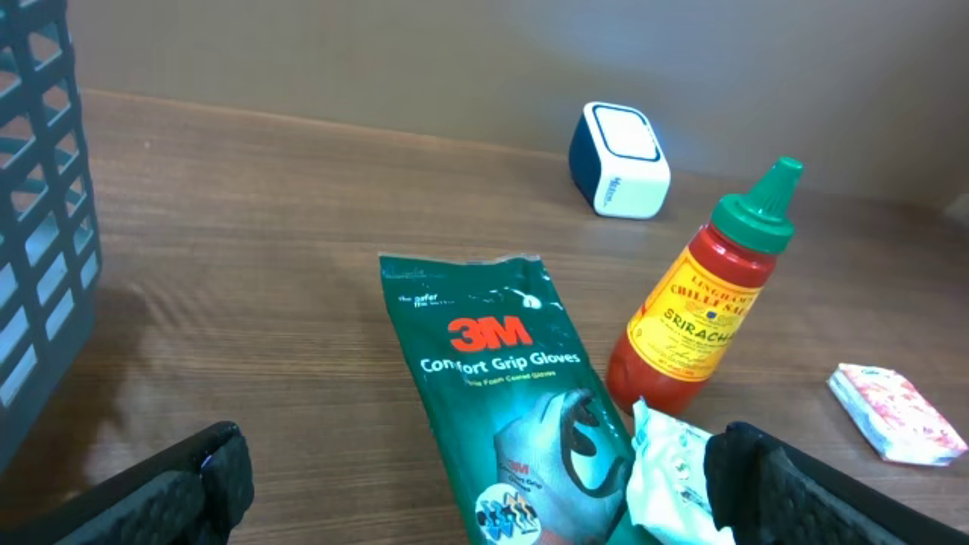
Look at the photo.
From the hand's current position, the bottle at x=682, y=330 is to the right.
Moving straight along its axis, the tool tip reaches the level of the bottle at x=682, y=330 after 0.18 m.
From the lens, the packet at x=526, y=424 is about 0.28 m away.
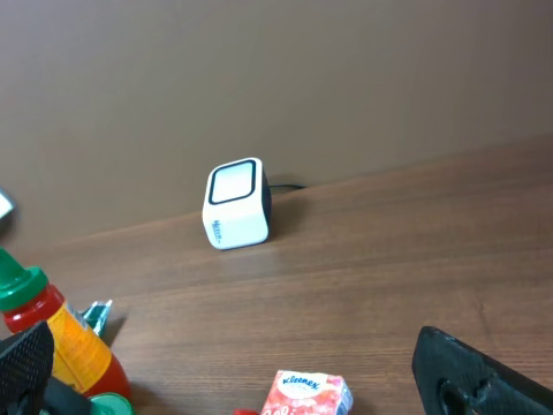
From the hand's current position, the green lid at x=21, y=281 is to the left.
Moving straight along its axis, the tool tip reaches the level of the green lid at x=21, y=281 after 0.16 m.
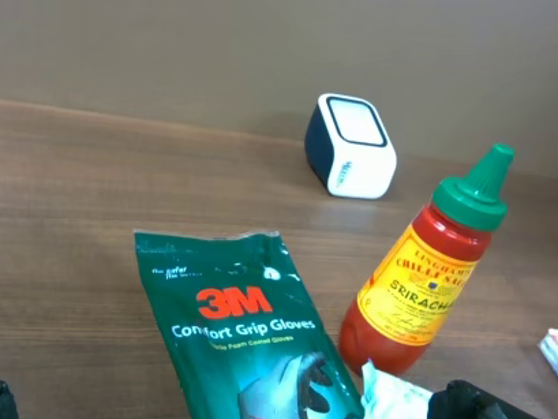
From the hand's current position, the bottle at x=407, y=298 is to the right.
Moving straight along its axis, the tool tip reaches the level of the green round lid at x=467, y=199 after 0.17 m.
